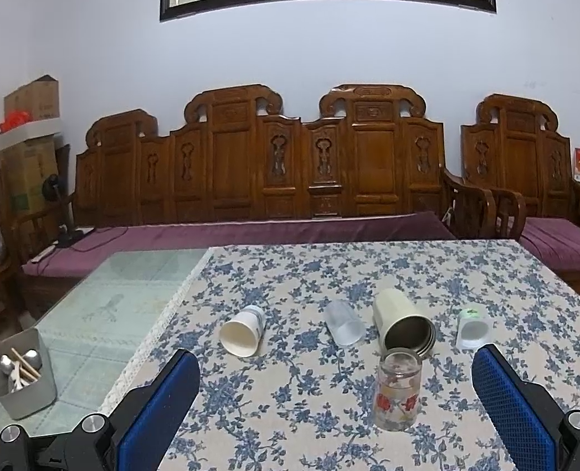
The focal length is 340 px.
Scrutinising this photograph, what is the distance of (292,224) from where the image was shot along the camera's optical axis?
60.97 inches

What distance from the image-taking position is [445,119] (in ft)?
5.029

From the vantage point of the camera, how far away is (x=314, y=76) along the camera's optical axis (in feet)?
5.135

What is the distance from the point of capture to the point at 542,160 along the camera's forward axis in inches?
56.27

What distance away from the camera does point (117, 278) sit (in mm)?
907

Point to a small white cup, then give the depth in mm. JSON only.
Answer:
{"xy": [473, 329], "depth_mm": 508}

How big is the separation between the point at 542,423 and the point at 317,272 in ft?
2.590

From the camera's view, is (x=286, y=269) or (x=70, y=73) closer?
(x=286, y=269)

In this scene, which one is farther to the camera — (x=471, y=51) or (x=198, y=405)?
(x=471, y=51)

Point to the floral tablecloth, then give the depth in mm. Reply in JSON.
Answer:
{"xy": [309, 431], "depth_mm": 404}

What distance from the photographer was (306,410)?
434 millimetres

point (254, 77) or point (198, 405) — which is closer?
point (198, 405)

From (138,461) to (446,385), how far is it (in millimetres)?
499

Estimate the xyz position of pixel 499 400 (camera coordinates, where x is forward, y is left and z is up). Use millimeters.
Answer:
(81, -63, -51)

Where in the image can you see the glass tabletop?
[116, 298]

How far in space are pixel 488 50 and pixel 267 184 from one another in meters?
1.373

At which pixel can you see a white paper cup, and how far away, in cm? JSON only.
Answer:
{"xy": [241, 330], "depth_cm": 55.4}

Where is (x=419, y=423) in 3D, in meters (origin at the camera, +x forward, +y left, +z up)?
(0.388, -0.170, -0.257)

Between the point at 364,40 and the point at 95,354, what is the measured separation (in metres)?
1.677

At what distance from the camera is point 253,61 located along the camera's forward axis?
1.579 m

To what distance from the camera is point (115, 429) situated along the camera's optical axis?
7.1 centimetres

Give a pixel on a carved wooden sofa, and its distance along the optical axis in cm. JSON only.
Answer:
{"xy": [282, 176], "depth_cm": 165.8}

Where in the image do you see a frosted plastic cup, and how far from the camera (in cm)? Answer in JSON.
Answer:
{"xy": [344, 322], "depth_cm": 55.5}
